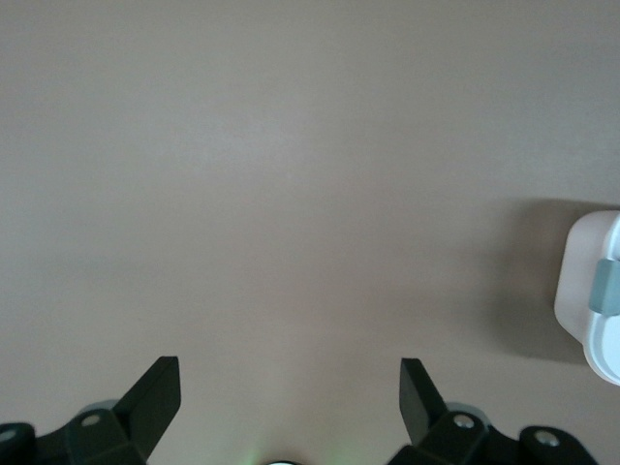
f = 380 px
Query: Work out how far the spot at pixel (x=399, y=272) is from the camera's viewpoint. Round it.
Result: 62cm
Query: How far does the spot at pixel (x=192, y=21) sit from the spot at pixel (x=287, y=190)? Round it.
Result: 31cm
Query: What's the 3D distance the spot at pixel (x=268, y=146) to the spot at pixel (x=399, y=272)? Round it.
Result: 30cm
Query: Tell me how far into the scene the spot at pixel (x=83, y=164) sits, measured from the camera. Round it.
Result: 66cm
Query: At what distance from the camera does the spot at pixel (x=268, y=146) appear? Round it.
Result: 62cm
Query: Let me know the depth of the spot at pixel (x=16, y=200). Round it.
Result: 68cm
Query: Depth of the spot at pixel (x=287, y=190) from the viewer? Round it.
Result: 62cm
